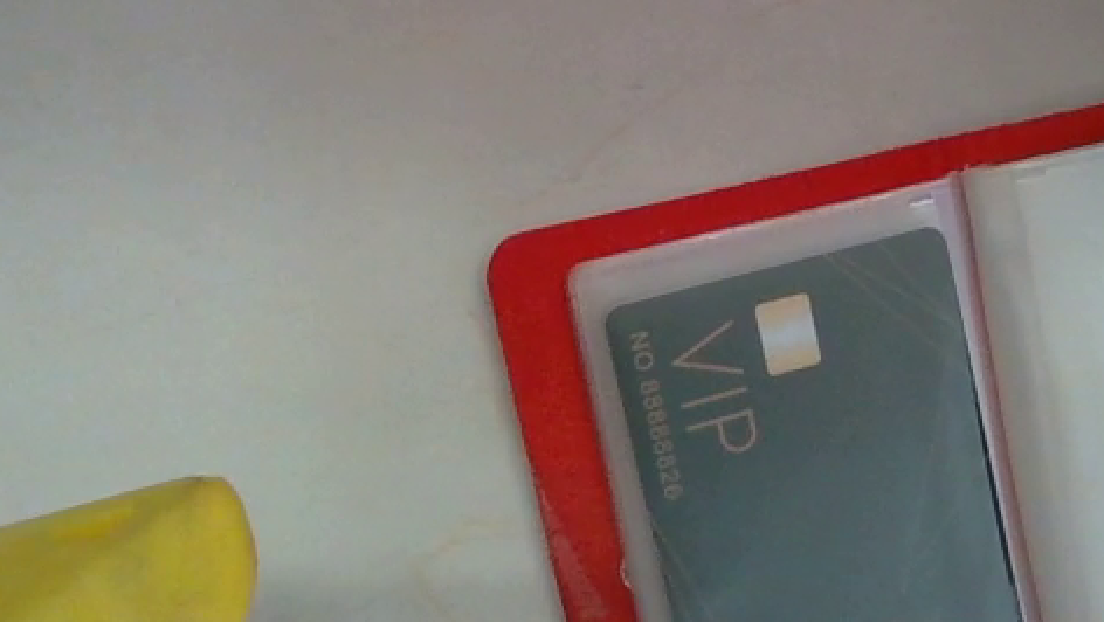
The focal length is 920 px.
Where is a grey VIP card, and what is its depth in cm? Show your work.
Location: (817, 487)
Opposite edges: (656, 548), (991, 483)
Span in the image = √((991 − 656)² + (548 − 483)²) = 341 px
Actual span ≈ 5.6 cm
Distance from the camera = focal length × actual span / span in the image = 920 × 5.6 / 341 = 15.1 cm
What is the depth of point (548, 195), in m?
0.141
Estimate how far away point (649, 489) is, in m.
0.142
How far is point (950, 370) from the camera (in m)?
0.151
